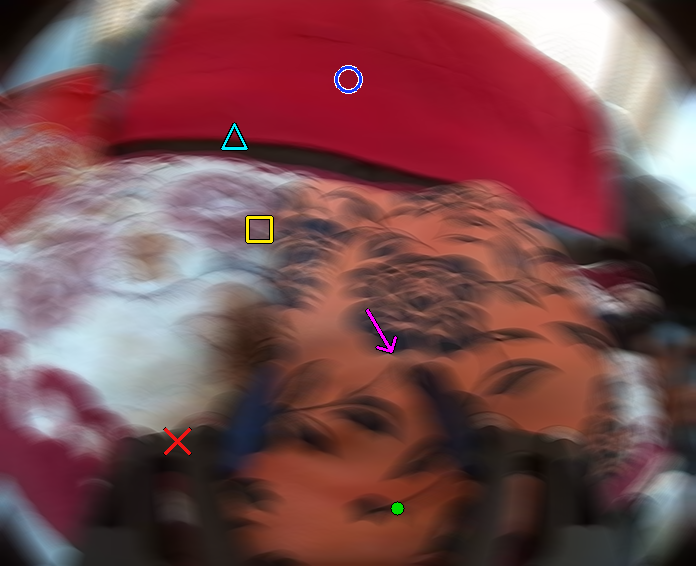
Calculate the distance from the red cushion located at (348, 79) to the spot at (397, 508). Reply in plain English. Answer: distance from the red cushion located at (348, 79) to the spot at (397, 508) is roughly 509 mm
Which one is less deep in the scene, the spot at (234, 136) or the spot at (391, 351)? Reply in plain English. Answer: Of the two, the spot at (234, 136) and the spot at (391, 351), the one nearest the camera is the spot at (391, 351).
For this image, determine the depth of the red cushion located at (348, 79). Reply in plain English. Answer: In camera coordinates, the red cushion located at (348, 79) has a depth of 333 mm.
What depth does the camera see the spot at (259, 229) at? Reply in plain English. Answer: The spot at (259, 229) is at a depth of 245 mm.
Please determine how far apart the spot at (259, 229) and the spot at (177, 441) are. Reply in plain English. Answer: The estimated distance from the spot at (177, 441) to the spot at (259, 229) is 215 mm.
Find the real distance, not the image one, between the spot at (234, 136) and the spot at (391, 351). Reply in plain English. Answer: The actual distance between the spot at (234, 136) and the spot at (391, 351) is close to 460 mm.
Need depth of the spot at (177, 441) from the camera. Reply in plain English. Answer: From the lens, the spot at (177, 441) is about 64 mm away.
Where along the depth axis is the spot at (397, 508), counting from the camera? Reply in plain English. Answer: Seen from the camera, the spot at (397, 508) lies at a depth of 75 mm.
